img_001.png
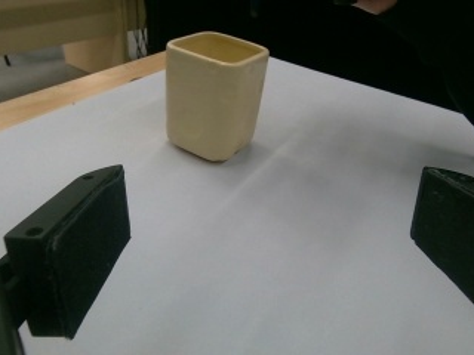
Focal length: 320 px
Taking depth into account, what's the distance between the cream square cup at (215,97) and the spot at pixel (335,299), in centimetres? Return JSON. {"value_cm": 19.9}
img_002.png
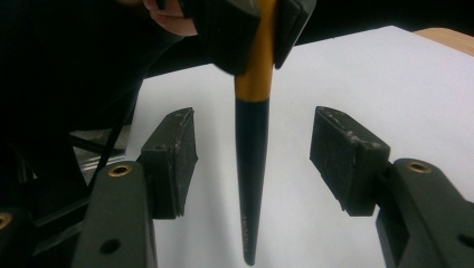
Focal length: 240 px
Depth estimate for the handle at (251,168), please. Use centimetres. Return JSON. {"value_cm": 8.5}
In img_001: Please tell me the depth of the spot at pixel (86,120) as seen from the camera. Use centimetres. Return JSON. {"value_cm": 38.9}
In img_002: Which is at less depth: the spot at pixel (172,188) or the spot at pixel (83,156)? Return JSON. {"value": "spot at pixel (172,188)"}
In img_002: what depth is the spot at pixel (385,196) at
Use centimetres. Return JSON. {"value_cm": 7.2}
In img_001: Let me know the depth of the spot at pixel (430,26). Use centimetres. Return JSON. {"value_cm": 30.5}
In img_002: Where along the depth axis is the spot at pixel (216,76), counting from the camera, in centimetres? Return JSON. {"value_cm": 41.2}
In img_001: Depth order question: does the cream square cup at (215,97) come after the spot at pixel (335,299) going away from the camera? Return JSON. {"value": true}
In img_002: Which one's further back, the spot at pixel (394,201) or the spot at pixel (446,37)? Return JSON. {"value": "spot at pixel (446,37)"}
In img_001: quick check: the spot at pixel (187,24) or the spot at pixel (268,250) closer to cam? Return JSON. {"value": "spot at pixel (268,250)"}
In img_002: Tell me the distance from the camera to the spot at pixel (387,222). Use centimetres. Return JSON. {"value_cm": 7.0}
